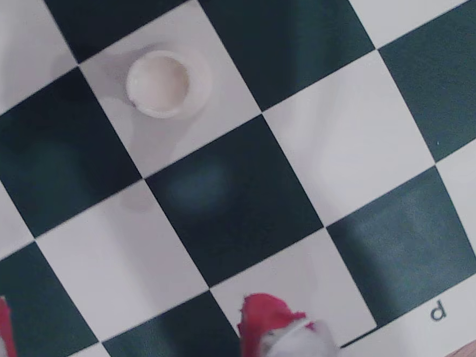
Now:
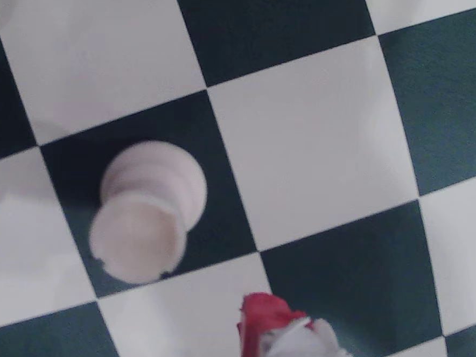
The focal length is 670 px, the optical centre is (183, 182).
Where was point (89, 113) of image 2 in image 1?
[4, 102]
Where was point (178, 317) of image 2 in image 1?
[96, 245]
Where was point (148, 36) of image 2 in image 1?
[33, 38]
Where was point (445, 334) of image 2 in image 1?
[325, 226]
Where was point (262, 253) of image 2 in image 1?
[147, 181]
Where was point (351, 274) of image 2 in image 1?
[222, 186]
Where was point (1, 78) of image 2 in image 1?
out of view
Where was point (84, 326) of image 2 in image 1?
[29, 266]
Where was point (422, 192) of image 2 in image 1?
[263, 108]
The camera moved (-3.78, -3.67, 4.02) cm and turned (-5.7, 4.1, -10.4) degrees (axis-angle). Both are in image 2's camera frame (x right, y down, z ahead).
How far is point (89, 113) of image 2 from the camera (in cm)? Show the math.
Same point in image 1: (4, 102)
Lens distortion: too large to triangulate
Estimated depth ≈ 13.5 cm
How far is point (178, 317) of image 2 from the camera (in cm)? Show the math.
Same point in image 1: (96, 245)
Lens distortion: small
Corrected for the turn = (96, 245) rotated by (5.7, -4.1, 10.4) degrees = (43, 158)
Shift in y = 158 − 317 = -159 px
Pixels from centre = 158 − 182 = -24 px
Depth = (focal length × move down − pixels from centre × move ahead) / shift = (670 × (-3.67) − (-24) × 4.02) / (-159) = (-2458.9 − (-96.48)) / (-159) = -2362.42 / (-159) = 14.9 cm
